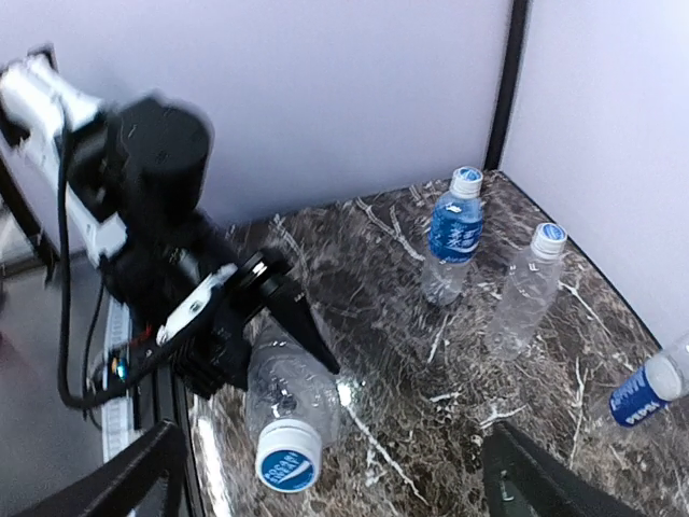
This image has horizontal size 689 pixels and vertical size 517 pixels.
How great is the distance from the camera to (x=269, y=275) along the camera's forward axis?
0.238 m

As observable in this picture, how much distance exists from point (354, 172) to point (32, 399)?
0.720 metres

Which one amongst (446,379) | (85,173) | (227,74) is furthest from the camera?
(227,74)

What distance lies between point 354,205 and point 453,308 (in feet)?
0.929

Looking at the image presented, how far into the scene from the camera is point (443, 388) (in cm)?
43.7

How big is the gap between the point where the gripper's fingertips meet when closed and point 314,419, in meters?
0.083

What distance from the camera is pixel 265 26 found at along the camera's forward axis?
48.3 centimetres

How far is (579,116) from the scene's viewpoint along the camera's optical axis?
0.537 m

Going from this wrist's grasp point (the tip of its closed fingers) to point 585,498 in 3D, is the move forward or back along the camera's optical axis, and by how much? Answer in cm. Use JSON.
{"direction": "back", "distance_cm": 4.3}

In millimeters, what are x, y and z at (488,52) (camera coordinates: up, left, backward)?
(422, -314, -626)

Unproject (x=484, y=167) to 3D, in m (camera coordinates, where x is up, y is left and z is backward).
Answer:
(0.225, -0.369, -0.834)

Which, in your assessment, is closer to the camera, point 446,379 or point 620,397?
point 620,397

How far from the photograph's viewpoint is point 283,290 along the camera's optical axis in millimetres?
236

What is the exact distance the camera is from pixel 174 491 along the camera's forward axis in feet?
0.262

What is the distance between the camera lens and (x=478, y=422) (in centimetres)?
39.9

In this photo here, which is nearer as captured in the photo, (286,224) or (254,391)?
(254,391)

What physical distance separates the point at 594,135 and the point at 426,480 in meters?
0.612

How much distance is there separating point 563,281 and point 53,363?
0.857 metres

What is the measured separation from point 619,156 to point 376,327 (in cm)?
50.2

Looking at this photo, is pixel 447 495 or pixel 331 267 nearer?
pixel 447 495

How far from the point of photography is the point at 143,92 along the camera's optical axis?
1.592ft

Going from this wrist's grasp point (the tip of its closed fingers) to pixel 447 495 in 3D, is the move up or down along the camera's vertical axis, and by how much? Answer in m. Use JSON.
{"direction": "down", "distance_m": 0.212}

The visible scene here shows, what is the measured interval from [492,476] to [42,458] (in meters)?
0.572

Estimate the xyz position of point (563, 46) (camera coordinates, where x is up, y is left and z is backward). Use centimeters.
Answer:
(39.2, -42.3, -51.1)

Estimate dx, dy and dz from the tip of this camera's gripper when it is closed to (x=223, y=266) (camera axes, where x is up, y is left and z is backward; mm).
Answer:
(47, 76, -150)

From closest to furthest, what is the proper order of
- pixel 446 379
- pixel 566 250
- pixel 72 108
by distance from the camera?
pixel 72 108 < pixel 446 379 < pixel 566 250

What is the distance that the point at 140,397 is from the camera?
1.414 ft
